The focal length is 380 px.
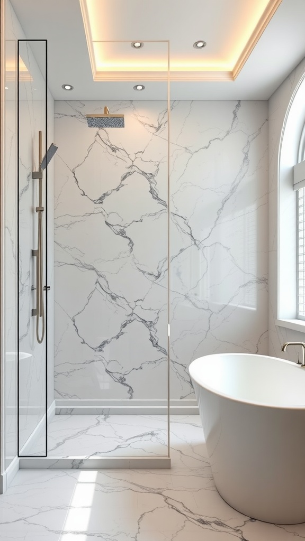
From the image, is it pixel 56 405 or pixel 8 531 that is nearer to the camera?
pixel 8 531

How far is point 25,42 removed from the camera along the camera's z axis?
2416 millimetres

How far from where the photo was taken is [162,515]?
1998mm

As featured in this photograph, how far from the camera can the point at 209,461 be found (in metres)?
2.40

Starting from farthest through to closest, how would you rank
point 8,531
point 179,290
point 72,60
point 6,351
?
point 179,290 → point 72,60 → point 6,351 → point 8,531

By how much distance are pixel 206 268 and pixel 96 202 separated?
1.40 metres

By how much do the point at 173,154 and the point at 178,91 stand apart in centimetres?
53

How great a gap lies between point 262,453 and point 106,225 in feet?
5.24

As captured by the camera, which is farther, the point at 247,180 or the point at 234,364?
the point at 247,180

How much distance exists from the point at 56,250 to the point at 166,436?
1.53 m

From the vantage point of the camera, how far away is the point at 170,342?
3371 millimetres

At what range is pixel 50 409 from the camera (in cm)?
254

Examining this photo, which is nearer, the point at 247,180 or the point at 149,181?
the point at 149,181

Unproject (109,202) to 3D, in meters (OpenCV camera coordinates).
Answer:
(-0.28, -0.45, 2.52)

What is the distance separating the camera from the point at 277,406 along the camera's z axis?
1.70 metres

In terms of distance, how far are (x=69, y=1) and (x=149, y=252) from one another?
1587 mm

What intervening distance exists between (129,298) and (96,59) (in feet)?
6.37

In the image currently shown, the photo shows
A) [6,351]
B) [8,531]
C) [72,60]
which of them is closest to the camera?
[8,531]

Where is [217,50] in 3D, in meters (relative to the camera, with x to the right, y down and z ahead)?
(0.52, -1.77, 3.07)

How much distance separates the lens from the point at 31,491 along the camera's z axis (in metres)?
2.21

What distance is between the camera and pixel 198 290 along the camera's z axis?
11.5ft

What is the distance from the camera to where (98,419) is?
8.45 ft

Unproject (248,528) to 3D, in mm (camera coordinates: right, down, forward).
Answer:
(477, 1281, 1894)
